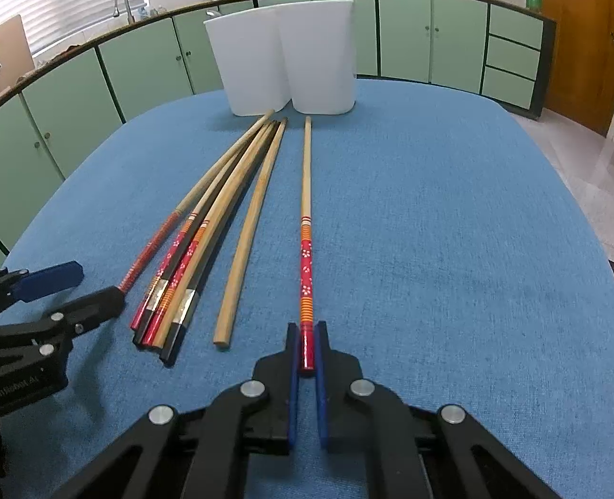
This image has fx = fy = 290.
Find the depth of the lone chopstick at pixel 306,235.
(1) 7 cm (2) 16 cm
2
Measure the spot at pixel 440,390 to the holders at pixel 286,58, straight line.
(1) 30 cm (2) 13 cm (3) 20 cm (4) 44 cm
1
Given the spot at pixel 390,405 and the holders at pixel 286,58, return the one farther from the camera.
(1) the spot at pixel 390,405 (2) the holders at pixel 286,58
2
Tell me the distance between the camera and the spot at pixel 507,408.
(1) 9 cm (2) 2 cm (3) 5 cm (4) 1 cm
1
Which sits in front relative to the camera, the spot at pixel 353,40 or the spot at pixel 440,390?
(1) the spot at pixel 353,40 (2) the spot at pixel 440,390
2
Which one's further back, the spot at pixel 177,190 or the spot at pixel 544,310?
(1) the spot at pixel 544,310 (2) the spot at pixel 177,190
2
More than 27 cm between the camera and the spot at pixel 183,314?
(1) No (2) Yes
1
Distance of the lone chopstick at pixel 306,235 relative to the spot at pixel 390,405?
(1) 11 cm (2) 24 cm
1
